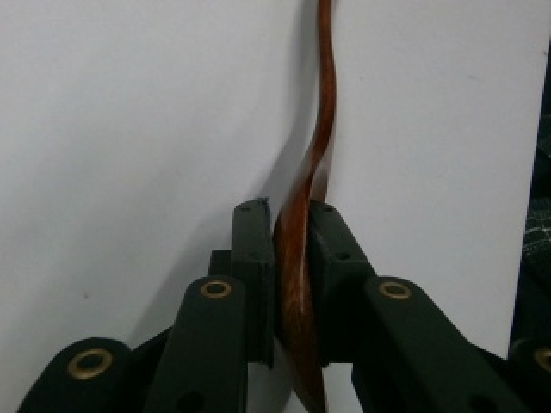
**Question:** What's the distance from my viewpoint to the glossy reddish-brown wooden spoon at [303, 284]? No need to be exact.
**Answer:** about 8 cm

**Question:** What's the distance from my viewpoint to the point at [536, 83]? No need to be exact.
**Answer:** about 18 cm

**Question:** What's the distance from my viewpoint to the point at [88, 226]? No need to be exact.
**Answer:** about 12 cm

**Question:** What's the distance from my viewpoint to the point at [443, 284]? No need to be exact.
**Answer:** about 13 cm

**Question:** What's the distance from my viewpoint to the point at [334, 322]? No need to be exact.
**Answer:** about 8 cm

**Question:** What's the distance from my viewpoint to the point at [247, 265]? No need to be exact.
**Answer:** about 8 cm

